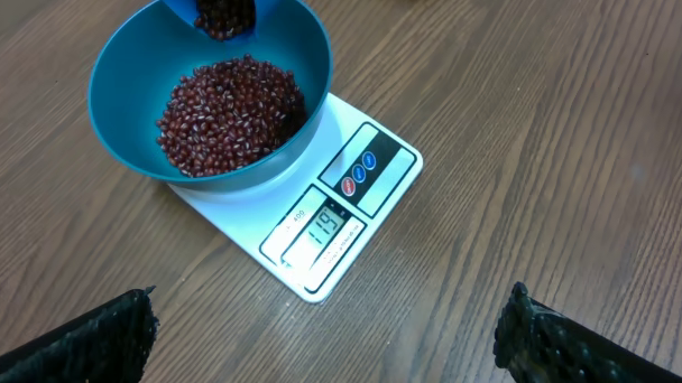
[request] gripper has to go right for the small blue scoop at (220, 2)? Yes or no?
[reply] No.
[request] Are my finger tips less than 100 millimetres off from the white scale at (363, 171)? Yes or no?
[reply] No.
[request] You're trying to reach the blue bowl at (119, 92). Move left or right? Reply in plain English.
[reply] From what I can see, left.
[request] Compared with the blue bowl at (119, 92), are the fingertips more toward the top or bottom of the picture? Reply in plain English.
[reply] The fingertips are nearer the bottom of the picture than the blue bowl at (119, 92).
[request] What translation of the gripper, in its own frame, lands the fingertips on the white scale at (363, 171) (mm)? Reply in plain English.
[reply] It's 26 millimetres to the right, 52 millimetres down and 203 millimetres forward.
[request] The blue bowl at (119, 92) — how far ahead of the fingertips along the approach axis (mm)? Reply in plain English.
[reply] Looks like 197 millimetres.
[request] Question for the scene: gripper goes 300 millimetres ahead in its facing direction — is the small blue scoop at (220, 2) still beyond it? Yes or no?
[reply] No.
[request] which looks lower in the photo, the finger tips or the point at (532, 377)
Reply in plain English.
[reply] The point at (532, 377) is lower in the photo.
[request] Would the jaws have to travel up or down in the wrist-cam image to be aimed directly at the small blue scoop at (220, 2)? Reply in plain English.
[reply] Direction: up.
